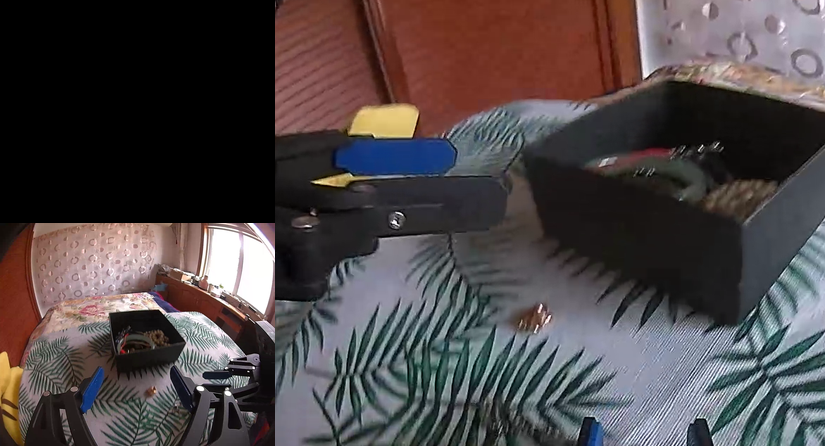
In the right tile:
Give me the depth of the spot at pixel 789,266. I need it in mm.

186mm

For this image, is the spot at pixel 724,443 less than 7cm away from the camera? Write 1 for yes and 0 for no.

0

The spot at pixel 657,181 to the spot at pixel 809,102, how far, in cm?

110.9cm

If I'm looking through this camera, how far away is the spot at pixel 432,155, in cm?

21.3cm

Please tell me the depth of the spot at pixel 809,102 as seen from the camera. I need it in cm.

106.4cm

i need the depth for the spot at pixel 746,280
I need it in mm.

151mm

